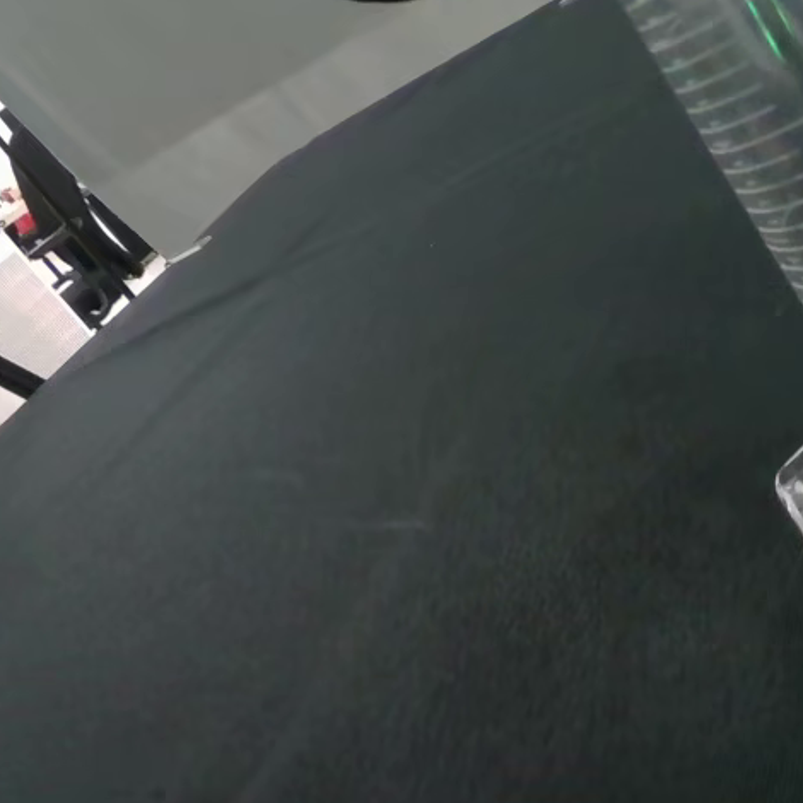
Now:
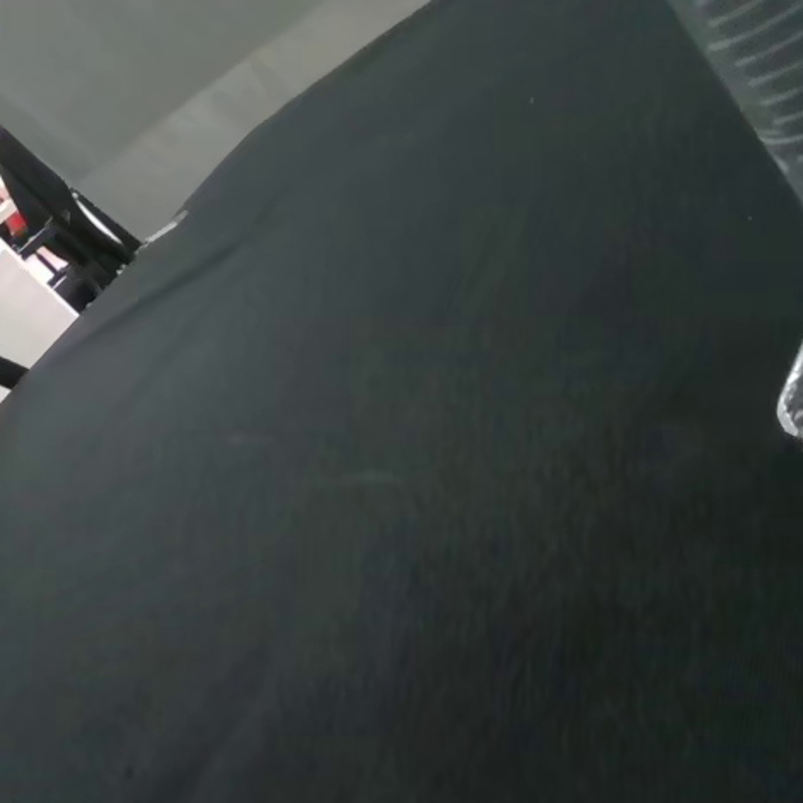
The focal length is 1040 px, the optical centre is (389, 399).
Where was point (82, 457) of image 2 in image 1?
[103, 475]
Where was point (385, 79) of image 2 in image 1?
[416, 125]
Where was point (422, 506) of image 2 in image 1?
[453, 559]
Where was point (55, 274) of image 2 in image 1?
[59, 277]
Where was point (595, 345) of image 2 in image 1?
[626, 418]
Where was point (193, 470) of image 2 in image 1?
[220, 500]
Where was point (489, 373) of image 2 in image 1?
[521, 434]
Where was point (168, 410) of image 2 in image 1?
[192, 437]
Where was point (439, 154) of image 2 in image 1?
[472, 209]
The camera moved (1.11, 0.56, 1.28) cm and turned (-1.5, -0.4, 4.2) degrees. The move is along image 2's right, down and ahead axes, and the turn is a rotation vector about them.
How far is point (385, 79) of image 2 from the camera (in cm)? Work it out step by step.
Same point in image 1: (416, 125)
Lens distortion: small
Without the rotation = (416, 125) rotated by (1.5, 0.4, -4.2) degrees = (402, 94)
Disparity in x = 402 - 385 = 17 px
Pixels from centre = 402 - 389 = 13 px
Depth = (focal length * move right - pixels from centre * move ahead) / disparity = (1040 * 1.11 - 13 * 1.28) / 17 = (1154.4 - 16.64) / 17 = 1137.76 / 17 = 66.9 cm
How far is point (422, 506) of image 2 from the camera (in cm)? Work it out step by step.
Same point in image 1: (453, 559)
Lens distortion: small
Without the rotation = (453, 559) rotated by (1.5, 0.4, -4.2) degrees = (471, 526)
Disparity in x = 471 - 422 = 49 px
Pixels from centre = 471 - 389 = 82 px
Depth = (focal length * move right - pixels from centre * move ahead) / disparity = (1040 * 1.11 - 82 * 1.28) / 49 = (1154.4 - 104.96) / 49 = 1049.44 / 49 = 21.4 cm
